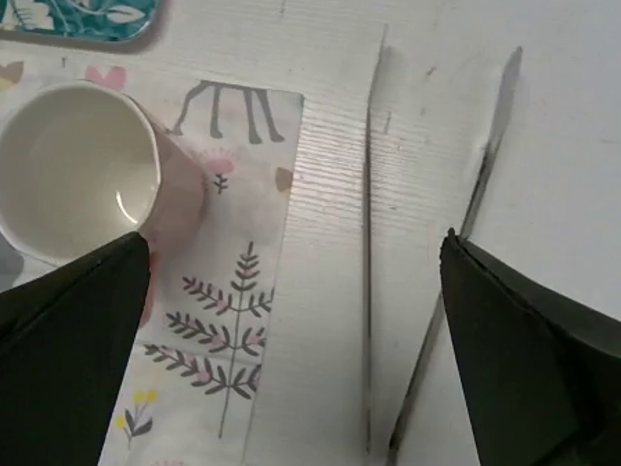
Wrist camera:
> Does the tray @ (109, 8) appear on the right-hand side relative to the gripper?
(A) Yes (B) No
B
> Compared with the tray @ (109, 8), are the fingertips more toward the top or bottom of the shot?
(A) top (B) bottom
B
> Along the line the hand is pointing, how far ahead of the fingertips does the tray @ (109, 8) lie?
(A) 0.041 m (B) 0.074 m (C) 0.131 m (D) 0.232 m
D
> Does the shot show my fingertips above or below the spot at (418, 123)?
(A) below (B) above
A
